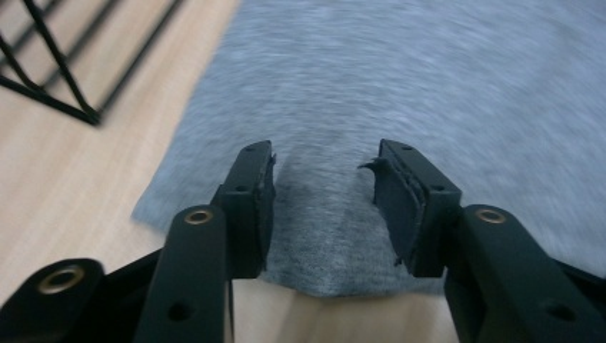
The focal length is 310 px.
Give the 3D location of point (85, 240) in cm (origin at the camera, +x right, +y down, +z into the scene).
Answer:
(-8.4, 2.7, 11.9)

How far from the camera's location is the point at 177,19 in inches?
5.87

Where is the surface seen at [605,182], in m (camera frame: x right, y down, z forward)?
(0.114, 0.004, 0.116)

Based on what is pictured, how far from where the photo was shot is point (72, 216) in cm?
12.2

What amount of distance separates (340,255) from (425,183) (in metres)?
0.037

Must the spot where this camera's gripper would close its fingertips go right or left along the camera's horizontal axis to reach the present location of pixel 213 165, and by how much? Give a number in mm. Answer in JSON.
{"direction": "left", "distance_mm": 42}

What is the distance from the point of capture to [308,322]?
10.4cm

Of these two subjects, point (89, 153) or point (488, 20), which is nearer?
point (89, 153)

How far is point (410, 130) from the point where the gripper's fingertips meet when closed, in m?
0.041

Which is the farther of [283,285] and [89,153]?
[89,153]

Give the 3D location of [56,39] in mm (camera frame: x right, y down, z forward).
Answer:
(-121, -65, 151)

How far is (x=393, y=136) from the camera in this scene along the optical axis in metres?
0.123

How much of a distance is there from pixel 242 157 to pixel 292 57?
70mm

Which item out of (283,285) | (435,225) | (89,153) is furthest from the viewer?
(89,153)

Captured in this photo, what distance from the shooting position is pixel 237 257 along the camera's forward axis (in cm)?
7.7

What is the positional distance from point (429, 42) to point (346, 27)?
1.64 inches

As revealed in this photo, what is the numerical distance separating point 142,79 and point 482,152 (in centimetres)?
14.9

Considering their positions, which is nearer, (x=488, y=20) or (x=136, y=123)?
(x=136, y=123)

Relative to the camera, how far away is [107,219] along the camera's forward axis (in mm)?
121

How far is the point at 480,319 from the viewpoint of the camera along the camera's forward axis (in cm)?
6.1

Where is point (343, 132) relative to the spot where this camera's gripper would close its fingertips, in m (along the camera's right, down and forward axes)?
(0.006, -0.017, 0.010)

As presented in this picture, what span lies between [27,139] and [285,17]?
0.129 meters

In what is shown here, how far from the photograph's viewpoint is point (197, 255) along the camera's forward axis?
0.198ft

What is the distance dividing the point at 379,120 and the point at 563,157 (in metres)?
0.073

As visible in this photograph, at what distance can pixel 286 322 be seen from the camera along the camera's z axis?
0.104 metres

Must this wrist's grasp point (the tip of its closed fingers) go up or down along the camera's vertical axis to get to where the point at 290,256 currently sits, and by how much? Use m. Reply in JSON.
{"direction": "down", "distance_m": 0.025}

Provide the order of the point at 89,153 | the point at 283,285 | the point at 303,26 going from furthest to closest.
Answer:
the point at 303,26 → the point at 89,153 → the point at 283,285
